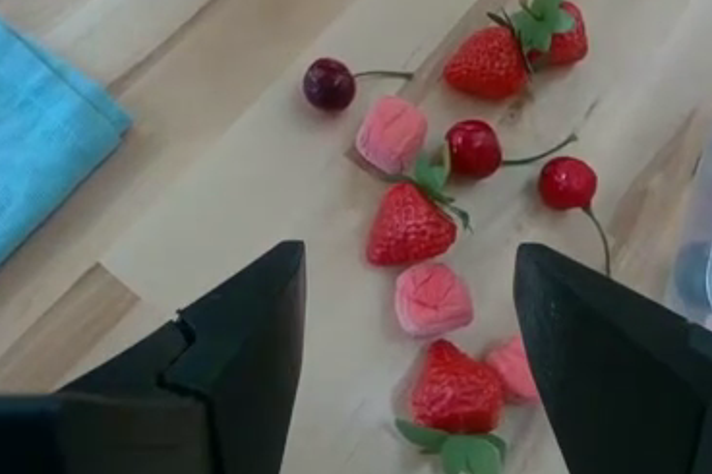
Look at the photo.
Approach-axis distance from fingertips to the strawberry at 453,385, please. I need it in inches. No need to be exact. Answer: Approximately 3in.
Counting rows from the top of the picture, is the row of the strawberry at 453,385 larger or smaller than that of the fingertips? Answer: Larger.
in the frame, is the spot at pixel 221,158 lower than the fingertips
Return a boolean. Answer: False.
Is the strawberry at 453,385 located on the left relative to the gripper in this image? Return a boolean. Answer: False
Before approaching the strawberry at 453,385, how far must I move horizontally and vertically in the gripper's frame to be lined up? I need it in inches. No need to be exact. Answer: Right 1in and down 4in.
